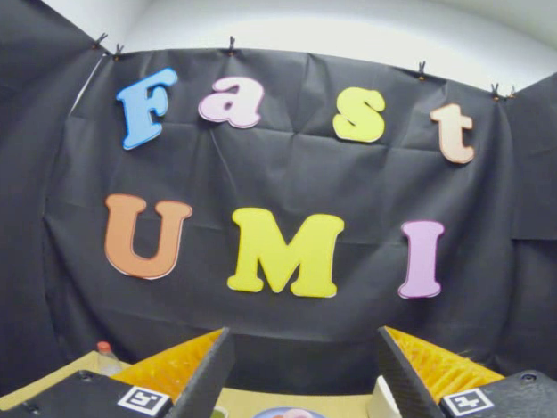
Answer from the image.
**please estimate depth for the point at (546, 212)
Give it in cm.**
around 65.6 cm

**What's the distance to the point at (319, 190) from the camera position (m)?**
around 0.899 m

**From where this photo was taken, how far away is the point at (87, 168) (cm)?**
around 86.1 cm

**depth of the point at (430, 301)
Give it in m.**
around 0.836 m

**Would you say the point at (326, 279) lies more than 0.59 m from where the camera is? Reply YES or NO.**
YES

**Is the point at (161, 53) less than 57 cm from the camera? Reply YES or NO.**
NO

